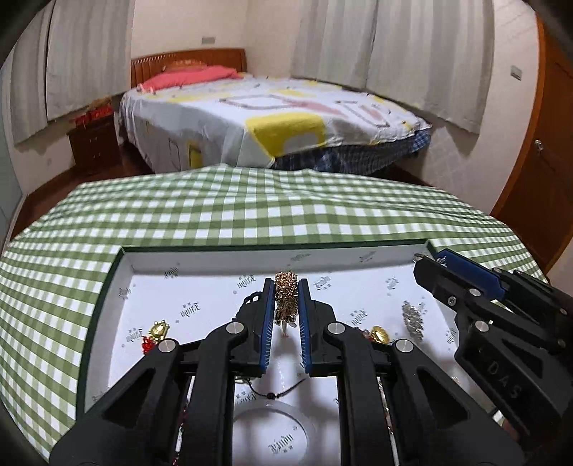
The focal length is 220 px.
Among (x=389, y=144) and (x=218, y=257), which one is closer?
(x=218, y=257)

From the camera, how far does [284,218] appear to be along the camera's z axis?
26.7cm

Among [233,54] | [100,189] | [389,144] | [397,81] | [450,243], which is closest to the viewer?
[450,243]

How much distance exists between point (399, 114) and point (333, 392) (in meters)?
1.341

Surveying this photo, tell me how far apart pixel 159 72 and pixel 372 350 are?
249.1cm

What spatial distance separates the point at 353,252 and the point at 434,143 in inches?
61.09

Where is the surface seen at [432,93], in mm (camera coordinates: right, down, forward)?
(946, -899, 990)

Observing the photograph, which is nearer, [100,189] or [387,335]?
[387,335]

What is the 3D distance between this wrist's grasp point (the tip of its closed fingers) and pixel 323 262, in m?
0.090

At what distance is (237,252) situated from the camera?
0.627 feet

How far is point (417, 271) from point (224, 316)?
151mm

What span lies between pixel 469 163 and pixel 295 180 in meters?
1.476

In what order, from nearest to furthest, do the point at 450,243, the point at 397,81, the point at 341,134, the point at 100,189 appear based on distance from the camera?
the point at 450,243 < the point at 100,189 < the point at 341,134 < the point at 397,81

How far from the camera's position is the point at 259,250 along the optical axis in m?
0.194

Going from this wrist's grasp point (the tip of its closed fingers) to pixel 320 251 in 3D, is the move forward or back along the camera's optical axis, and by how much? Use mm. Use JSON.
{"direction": "forward", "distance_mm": 73}

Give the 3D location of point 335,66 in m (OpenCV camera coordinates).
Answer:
(0.389, -1.310, 1.367)

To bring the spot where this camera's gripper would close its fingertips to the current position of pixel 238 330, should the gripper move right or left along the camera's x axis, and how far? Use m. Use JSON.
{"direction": "left", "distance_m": 0.018}

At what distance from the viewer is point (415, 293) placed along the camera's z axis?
201mm

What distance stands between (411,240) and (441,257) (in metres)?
0.096

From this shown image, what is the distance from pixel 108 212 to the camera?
252 mm

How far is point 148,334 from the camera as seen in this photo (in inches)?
5.75

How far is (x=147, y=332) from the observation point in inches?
5.79

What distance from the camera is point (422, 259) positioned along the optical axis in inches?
4.56

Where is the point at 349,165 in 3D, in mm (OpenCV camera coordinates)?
(204, -215, 676)

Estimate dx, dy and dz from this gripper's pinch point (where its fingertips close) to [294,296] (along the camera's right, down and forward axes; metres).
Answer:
(0.005, 0.006, 0.002)

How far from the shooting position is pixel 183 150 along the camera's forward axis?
0.586m

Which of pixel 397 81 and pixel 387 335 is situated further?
pixel 397 81
